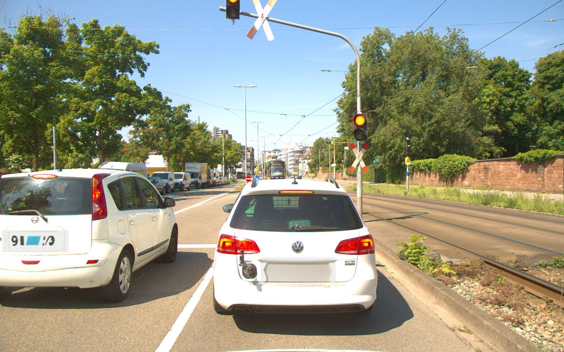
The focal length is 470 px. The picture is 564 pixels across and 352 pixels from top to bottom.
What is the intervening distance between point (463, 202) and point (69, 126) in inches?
924

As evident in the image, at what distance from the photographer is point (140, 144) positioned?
4564cm

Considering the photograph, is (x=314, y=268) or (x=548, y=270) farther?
(x=548, y=270)

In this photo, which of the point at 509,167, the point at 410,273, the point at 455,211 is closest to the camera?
the point at 410,273

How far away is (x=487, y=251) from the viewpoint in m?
8.24

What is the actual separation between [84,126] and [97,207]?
29803mm

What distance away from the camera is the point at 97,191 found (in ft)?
17.7

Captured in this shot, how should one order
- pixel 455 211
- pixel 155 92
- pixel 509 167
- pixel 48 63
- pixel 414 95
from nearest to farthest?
pixel 455 211, pixel 48 63, pixel 509 167, pixel 155 92, pixel 414 95

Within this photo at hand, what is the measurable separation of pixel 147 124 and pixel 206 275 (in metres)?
41.4

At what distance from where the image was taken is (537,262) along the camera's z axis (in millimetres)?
7898

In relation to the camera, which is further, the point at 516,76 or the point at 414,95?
the point at 516,76

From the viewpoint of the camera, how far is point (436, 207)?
19279mm

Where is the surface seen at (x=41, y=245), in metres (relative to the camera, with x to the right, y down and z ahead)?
(-2.72, 0.77, 5.26)

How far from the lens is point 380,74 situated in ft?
181

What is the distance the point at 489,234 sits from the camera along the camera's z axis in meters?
10.6

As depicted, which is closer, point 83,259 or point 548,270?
point 83,259

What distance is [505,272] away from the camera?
7245 mm

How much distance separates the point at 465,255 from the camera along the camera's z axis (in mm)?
7835

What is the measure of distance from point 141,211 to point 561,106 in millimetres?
84771

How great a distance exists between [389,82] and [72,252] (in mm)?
52944

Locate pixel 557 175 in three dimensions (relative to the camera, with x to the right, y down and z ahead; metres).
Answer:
(14.19, 0.13, 24.84)

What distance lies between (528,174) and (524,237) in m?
19.9

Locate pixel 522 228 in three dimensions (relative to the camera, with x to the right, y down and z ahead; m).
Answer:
(5.64, 1.27, 11.32)
